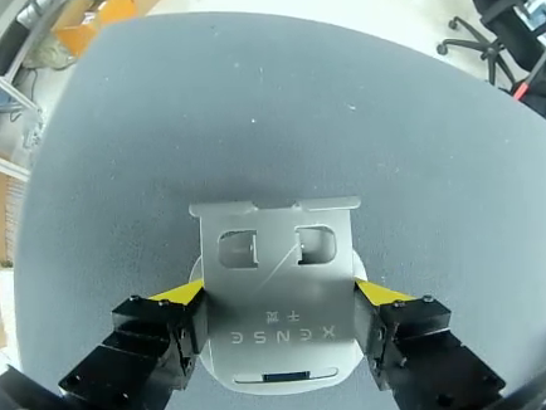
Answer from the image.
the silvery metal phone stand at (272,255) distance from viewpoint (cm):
10.2
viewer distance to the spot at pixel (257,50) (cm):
17.8
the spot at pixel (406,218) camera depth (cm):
16.1
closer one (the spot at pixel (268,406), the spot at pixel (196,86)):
spot at pixel (268,406)
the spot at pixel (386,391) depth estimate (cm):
14.0
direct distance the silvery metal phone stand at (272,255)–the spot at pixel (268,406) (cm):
11.9
